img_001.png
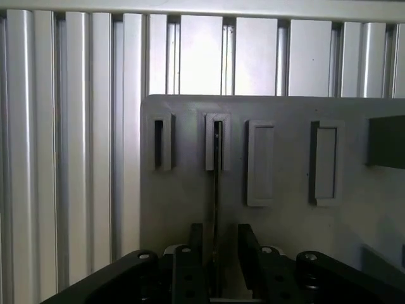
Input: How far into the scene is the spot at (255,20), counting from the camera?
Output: roughly 178 mm
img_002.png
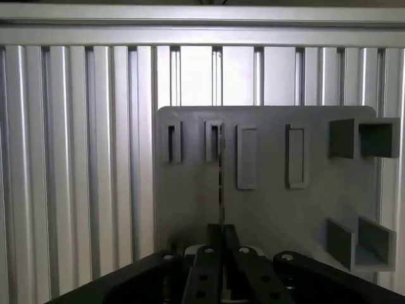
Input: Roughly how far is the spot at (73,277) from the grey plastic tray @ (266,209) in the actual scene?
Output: roughly 196 mm
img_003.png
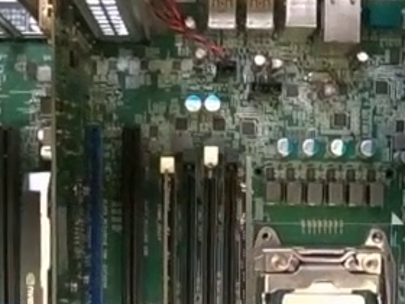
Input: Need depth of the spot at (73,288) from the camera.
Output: roughly 237 mm
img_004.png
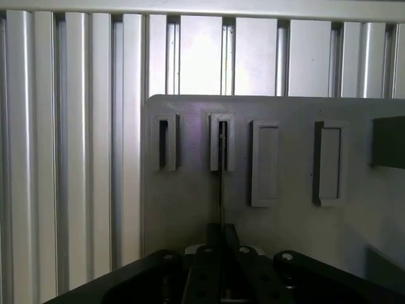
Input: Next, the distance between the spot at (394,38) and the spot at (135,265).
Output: roughly 230 mm
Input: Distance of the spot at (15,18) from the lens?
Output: roughly 173 mm
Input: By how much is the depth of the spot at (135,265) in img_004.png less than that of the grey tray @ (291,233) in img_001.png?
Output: 86 mm
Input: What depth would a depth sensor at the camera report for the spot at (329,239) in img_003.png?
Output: roughly 286 mm
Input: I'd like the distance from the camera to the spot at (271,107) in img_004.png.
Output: roughly 173 mm
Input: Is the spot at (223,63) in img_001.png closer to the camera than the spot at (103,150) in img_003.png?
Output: yes
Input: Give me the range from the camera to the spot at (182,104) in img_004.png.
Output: roughly 171 mm
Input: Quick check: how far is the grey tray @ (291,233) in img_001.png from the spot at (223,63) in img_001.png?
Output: roughly 133 mm
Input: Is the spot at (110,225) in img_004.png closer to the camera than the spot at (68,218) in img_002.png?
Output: yes
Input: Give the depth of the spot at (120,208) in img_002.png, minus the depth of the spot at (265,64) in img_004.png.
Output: 58 mm
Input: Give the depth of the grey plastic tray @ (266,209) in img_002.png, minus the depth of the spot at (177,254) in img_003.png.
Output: -47 mm
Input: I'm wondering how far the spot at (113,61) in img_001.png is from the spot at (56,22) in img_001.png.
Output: roughly 49 mm
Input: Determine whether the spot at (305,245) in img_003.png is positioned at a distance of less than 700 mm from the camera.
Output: yes
